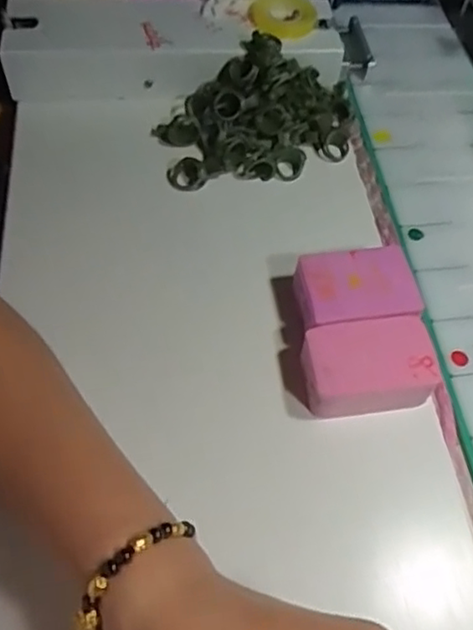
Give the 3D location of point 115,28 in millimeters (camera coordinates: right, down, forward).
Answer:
(-90, -215, 475)

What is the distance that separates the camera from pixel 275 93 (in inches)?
18.53

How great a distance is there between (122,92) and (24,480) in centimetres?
31.9

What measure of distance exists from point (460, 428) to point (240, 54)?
0.999 ft

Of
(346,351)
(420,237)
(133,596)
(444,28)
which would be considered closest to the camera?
(133,596)

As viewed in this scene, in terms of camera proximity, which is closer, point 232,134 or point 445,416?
point 445,416

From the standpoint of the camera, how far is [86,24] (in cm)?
47.4

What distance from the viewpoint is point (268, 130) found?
0.46 m

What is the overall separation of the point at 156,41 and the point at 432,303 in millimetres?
274

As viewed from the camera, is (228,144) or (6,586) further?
(228,144)

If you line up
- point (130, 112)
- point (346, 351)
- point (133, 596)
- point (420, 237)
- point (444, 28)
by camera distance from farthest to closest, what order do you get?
point (444, 28) > point (130, 112) > point (420, 237) > point (346, 351) > point (133, 596)

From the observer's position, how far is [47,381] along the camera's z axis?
0.30 m

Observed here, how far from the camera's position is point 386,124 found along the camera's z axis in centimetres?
48.6

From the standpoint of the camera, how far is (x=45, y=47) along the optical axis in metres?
0.46

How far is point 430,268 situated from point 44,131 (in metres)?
0.30

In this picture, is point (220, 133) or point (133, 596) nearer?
point (133, 596)

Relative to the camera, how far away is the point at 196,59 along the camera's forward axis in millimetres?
471

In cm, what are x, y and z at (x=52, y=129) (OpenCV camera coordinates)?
(-14.1, -14.3, 49.2)

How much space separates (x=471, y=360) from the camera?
0.38m

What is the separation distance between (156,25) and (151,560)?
0.39m

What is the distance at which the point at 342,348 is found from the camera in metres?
0.36

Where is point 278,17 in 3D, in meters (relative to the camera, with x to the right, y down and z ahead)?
(0.032, -0.230, 0.481)
